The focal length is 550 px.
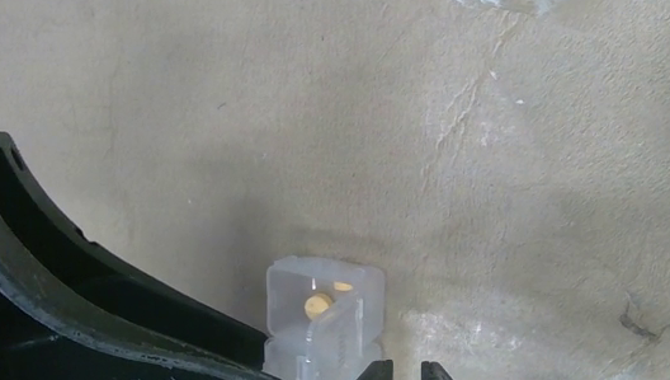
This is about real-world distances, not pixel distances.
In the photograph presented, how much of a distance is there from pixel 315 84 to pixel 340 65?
1.3 cm

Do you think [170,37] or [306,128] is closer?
[306,128]

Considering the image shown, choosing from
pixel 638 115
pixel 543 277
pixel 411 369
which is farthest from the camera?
pixel 411 369

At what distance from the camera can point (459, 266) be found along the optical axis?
18.3cm

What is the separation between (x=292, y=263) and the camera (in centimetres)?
20.9

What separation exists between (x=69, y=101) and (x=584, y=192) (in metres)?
0.246

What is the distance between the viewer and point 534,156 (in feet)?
0.540

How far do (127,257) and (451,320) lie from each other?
0.553 ft

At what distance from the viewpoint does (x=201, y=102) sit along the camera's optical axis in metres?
0.241

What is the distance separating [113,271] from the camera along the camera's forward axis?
7.49 inches

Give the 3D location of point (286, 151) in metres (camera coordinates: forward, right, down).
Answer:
(0.219, -0.018, -0.014)

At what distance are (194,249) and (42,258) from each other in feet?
0.257

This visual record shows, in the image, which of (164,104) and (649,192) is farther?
(164,104)

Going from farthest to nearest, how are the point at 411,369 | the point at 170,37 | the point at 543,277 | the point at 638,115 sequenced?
the point at 170,37 → the point at 411,369 → the point at 543,277 → the point at 638,115

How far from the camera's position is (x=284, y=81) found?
0.216 meters

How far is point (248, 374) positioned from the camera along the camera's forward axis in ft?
0.606

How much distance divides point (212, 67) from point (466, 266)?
131mm

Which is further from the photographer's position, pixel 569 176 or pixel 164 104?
pixel 164 104

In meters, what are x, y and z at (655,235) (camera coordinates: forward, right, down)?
(0.147, 0.092, 0.013)

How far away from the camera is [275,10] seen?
0.214 metres

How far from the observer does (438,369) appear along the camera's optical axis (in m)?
0.125

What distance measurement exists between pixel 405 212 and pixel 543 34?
0.241 ft

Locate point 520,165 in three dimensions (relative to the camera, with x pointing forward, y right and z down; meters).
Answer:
(0.167, 0.058, -0.008)
